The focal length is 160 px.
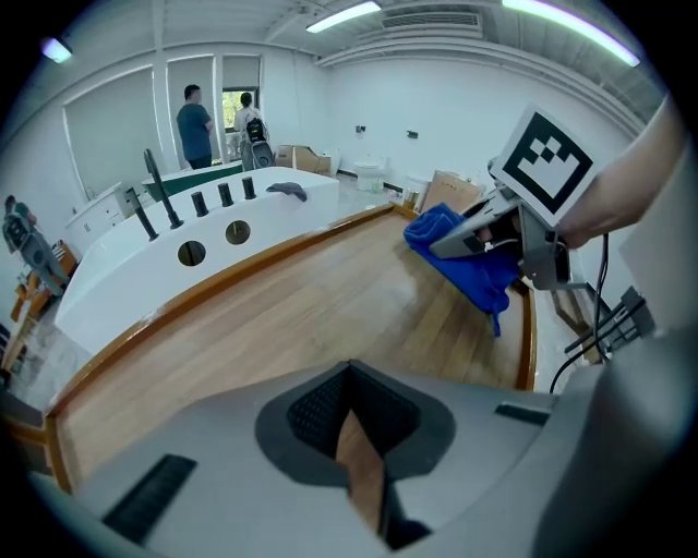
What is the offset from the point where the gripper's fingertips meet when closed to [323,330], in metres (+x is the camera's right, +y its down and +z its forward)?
(-0.028, -0.011, 0.024)

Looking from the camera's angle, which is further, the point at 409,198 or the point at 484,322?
the point at 409,198

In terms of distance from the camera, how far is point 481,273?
15.6 centimetres

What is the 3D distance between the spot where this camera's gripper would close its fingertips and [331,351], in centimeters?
2.5

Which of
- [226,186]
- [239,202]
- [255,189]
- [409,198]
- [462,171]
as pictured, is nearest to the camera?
[409,198]

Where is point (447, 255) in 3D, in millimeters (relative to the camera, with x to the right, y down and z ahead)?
(119, -30, 179)

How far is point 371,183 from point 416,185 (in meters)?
0.923

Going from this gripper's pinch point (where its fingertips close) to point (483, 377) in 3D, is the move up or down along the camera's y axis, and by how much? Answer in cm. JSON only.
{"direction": "down", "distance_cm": 3.7}

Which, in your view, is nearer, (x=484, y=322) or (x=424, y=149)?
(x=484, y=322)

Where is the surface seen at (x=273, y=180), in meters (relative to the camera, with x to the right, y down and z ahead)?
(-0.409, -0.553, 0.782)

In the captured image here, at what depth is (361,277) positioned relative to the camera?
0.586ft

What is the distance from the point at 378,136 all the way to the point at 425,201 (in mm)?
1846

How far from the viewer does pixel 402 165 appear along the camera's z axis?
2592 millimetres

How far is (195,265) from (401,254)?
0.741 metres

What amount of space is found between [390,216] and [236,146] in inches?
151.41

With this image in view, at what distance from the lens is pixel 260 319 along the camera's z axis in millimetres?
131

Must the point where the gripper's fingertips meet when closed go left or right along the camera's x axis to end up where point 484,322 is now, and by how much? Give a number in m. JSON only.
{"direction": "right", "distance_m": 0.150}

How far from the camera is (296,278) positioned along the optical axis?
166mm

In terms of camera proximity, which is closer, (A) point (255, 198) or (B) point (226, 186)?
(B) point (226, 186)

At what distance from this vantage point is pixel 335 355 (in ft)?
0.399

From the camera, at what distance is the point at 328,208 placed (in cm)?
89.7

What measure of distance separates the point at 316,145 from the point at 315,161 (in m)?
1.573

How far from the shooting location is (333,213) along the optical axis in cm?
94.4

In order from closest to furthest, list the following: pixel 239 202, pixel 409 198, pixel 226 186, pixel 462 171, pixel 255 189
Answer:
pixel 409 198 < pixel 226 186 < pixel 239 202 < pixel 255 189 < pixel 462 171

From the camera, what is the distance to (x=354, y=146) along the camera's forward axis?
2955 mm

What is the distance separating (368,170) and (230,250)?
2.656 metres

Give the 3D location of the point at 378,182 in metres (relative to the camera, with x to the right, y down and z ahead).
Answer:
(0.551, -1.738, 2.645)
